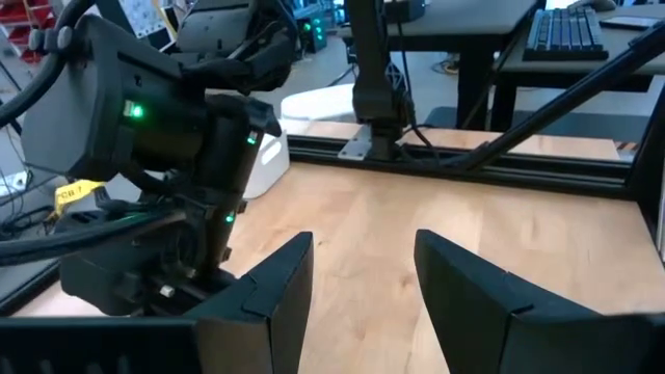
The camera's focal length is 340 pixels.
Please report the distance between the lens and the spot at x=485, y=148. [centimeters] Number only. 50.5
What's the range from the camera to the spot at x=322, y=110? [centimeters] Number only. 142.0
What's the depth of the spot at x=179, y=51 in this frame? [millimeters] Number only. 228
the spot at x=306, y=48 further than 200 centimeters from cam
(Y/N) Y.
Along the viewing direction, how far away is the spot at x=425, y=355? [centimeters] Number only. 32.0
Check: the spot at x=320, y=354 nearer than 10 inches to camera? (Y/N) N.
